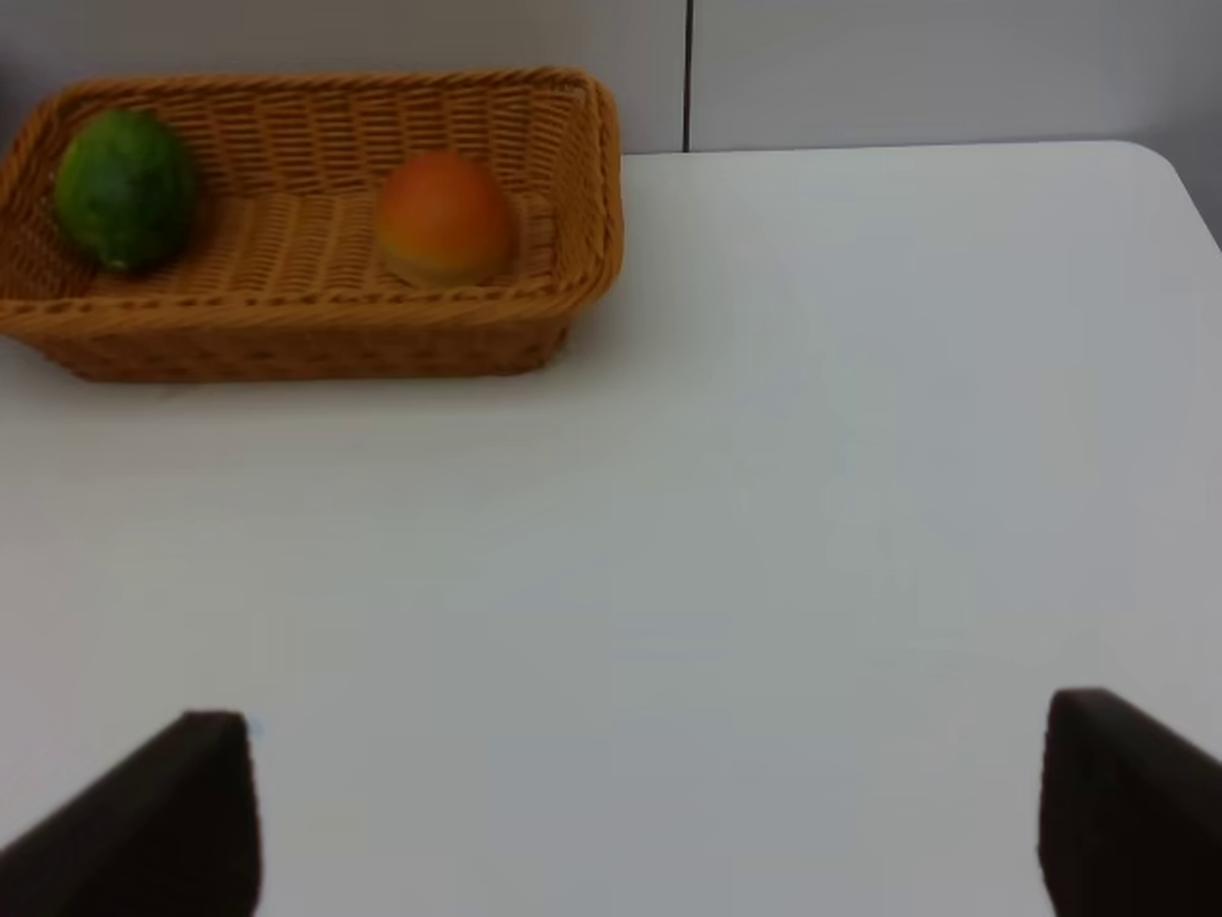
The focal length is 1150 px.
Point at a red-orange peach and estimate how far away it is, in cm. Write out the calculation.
Pixel: (443, 209)
Endpoints: (377, 218), (512, 218)
Size in the image = 512 − 377 = 135 px
True size ≈ 6.5 cm
Depth = focal length × true size / size in the image = 1150 × 6.5 / 135 = 55.4 cm
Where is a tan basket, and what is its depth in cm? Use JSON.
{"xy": [291, 323], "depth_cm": 48.1}
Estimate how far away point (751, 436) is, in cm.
51.1
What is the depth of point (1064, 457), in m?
0.495
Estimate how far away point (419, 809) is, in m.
0.393
